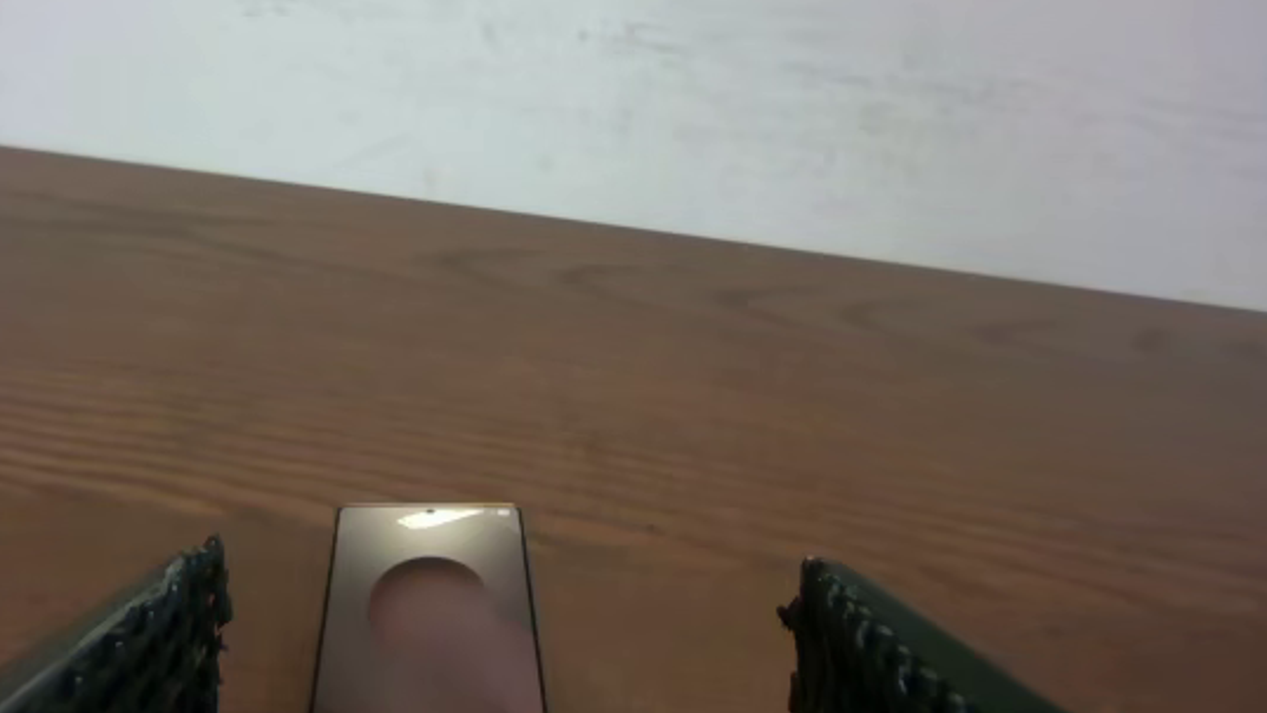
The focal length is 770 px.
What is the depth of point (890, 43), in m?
0.560
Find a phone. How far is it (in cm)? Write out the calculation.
Pixel: (430, 657)
Edge pixels: (322, 628), (534, 628)
Apparent size = 534 - 322 = 212 px
True size ≈ 7.8 cm
Depth = focal length · true size / apparent size = 770 · 7.8 / 212 = 28.3 cm
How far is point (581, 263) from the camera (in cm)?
55.8
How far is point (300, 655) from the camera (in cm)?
26.7
